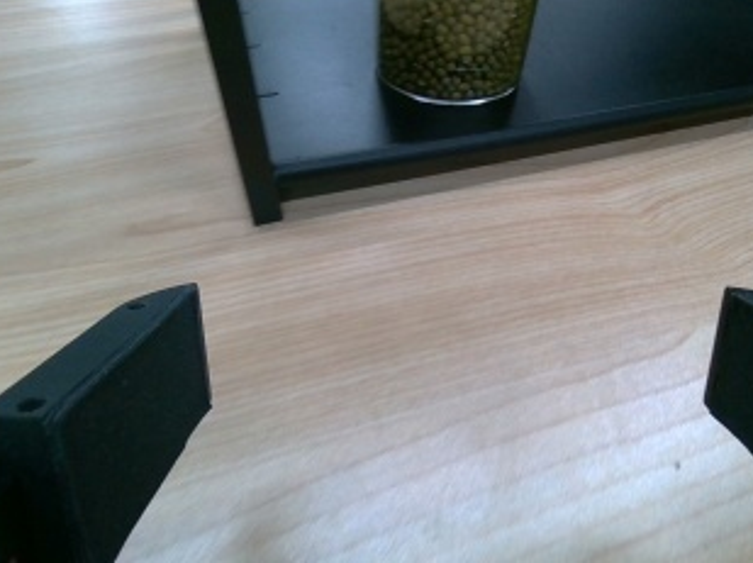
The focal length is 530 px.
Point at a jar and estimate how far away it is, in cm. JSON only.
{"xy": [454, 20], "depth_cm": 18.9}
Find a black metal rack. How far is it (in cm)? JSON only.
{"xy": [666, 54], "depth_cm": 25.0}
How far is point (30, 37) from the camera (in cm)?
27.4
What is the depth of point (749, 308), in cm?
8.4
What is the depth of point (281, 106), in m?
0.207
